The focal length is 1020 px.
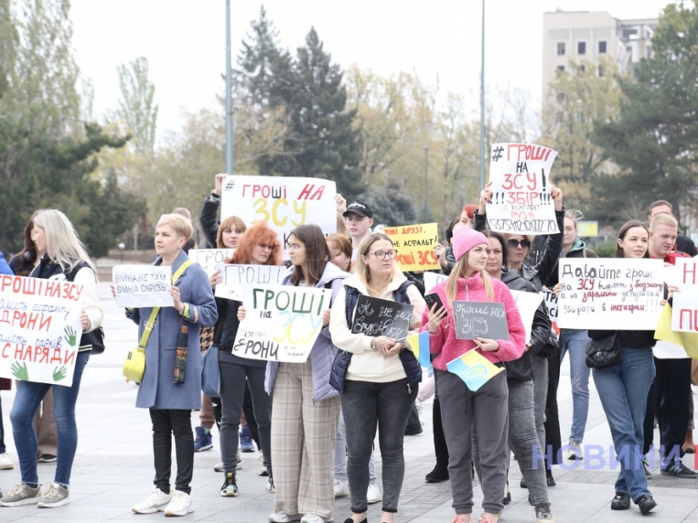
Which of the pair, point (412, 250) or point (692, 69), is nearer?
point (412, 250)

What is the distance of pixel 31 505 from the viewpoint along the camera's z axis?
752cm

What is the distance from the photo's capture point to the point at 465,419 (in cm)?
647

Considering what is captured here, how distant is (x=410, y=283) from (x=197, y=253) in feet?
8.98

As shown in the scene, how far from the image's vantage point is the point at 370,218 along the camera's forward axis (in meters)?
8.63

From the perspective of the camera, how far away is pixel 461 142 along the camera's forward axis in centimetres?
6640

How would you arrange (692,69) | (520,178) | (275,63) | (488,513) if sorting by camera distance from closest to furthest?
(488,513) < (520,178) < (692,69) < (275,63)

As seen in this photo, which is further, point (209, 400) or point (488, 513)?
point (209, 400)

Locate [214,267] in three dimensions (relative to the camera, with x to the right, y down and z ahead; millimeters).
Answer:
(-1140, 50, 8657)

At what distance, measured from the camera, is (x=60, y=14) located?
5845 centimetres

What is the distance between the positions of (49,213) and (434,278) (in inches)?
119

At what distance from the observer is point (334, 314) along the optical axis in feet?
21.4

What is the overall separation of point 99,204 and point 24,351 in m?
45.8

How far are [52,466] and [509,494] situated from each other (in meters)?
4.06

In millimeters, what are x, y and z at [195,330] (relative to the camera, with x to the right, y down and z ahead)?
(-1101, 495, 7321)

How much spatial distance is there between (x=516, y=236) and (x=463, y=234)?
4.40 feet

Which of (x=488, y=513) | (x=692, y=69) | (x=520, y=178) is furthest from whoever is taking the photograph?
(x=692, y=69)

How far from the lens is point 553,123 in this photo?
66756 mm

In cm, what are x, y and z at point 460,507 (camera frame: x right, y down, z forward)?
(71, 156, 644)

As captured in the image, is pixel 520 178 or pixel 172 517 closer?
pixel 172 517

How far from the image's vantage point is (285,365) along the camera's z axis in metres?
6.93

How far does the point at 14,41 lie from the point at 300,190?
5209cm

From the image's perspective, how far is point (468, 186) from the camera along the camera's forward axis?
6877 cm
